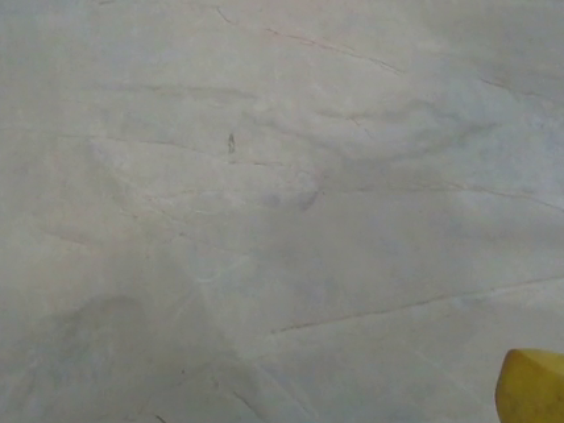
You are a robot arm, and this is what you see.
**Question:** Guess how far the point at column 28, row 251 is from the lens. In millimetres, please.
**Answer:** 178 millimetres

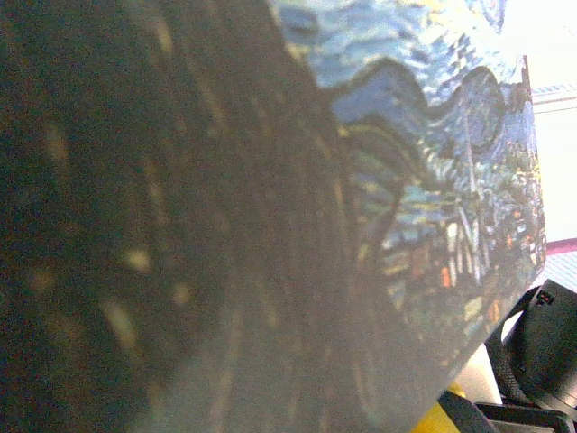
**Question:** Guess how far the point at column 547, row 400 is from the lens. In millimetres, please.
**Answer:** 185 millimetres

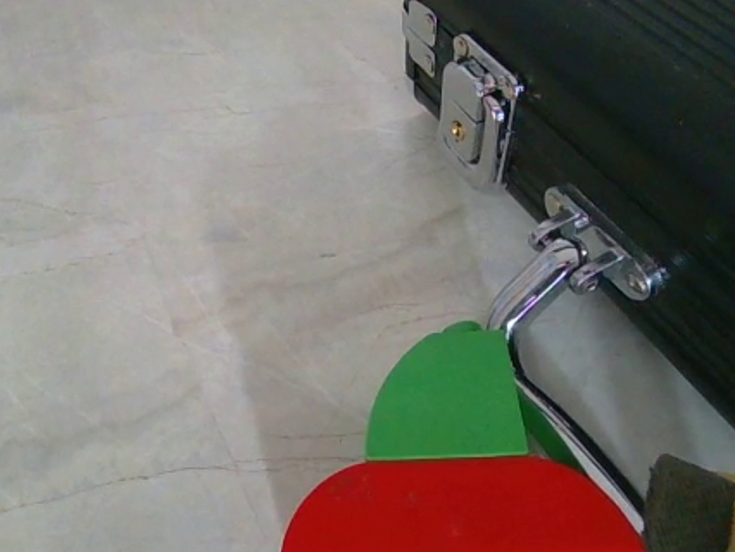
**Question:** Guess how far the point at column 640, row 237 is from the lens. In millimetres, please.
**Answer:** 154 millimetres

